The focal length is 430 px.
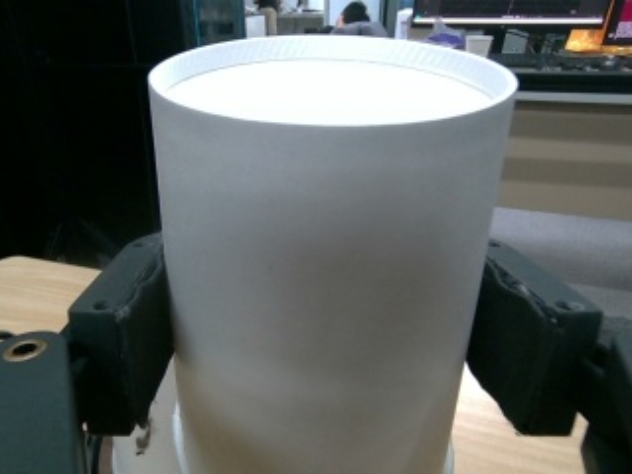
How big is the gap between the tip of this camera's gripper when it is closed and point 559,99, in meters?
1.392

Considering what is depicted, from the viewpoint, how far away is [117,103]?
4.043ft

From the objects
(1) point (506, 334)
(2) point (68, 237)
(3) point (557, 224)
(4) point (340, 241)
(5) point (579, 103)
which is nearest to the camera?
(4) point (340, 241)

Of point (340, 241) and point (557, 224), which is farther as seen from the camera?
point (557, 224)

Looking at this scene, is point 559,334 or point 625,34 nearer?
point 559,334

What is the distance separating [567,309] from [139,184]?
143.8 centimetres

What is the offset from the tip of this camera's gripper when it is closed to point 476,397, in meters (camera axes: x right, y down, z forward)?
(0.136, 0.130, 0.262)

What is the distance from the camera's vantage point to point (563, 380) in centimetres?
7.1

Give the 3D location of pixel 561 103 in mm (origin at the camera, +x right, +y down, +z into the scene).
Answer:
(708, -387, 1305)

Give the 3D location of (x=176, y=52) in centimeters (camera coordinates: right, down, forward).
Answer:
(-43.3, -57.4, 129.4)

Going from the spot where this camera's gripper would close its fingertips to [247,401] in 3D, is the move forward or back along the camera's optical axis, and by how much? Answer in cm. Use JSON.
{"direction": "back", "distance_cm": 4.4}

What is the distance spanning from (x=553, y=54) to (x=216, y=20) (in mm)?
1142

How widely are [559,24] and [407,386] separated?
6.006ft

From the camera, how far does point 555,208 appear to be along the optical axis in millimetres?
1454

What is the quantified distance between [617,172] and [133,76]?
145.1 cm

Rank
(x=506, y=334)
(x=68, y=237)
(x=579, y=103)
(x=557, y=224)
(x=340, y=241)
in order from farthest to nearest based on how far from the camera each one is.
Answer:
(x=557, y=224) > (x=68, y=237) > (x=579, y=103) > (x=506, y=334) > (x=340, y=241)

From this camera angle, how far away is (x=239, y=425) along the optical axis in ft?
0.236

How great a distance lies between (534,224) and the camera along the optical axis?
212.2 cm

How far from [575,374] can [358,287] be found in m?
0.040

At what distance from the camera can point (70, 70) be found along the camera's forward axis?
1197mm

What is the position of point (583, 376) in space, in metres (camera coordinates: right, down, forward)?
(0.041, 0.021, 0.069)

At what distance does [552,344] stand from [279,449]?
4.6 centimetres

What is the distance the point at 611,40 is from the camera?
1537 mm

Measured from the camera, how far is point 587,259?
1850 mm

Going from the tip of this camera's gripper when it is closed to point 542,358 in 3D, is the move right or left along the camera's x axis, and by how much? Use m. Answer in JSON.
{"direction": "right", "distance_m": 0.037}

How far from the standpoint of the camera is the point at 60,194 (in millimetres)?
1342

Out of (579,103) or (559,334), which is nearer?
(559,334)
